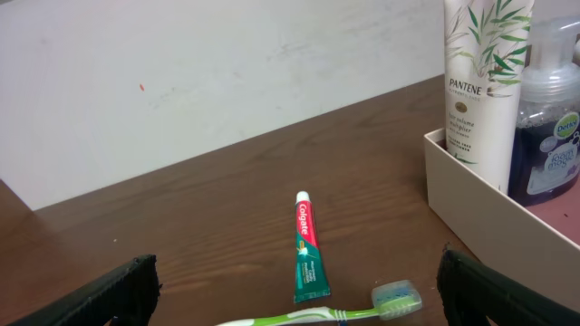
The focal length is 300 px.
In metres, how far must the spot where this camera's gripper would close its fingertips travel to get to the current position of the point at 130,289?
0.046

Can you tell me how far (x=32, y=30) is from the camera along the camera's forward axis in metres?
0.487

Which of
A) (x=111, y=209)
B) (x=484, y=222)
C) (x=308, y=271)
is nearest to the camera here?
(x=484, y=222)

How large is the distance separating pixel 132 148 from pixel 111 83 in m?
0.135

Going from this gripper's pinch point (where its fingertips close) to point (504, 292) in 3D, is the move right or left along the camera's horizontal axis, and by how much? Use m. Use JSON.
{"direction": "right", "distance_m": 0.049}

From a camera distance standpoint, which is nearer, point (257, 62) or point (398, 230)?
point (398, 230)

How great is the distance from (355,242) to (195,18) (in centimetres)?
45.3

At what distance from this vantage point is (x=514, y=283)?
7.0cm

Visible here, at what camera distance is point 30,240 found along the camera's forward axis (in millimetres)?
533

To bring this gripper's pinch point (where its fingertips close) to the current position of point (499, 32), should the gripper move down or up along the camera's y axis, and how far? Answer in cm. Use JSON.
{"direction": "up", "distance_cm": 11.8}

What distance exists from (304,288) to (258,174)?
9.82 inches

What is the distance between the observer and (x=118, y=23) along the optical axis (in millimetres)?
497

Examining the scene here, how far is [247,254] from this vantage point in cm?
34.6

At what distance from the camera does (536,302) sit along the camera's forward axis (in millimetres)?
61

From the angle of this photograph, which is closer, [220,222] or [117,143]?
[220,222]

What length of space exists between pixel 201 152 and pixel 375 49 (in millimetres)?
412

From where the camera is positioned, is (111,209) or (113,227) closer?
(113,227)

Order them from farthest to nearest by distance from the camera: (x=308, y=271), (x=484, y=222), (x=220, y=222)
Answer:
(x=220, y=222) > (x=308, y=271) > (x=484, y=222)

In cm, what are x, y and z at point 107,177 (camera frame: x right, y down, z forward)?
(-40.0, 2.8, 63.1)

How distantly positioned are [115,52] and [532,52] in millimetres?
591

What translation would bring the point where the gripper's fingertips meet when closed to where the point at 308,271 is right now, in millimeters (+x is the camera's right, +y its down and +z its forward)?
(17, 71, 192)

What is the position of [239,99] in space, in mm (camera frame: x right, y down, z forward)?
(-105, -128, 584)

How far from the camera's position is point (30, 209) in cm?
64.4

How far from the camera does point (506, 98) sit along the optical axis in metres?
0.203

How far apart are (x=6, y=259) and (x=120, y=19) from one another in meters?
0.454

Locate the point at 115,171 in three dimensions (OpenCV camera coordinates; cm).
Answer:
(-38.0, 1.7, 62.7)

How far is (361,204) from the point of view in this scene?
0.362m
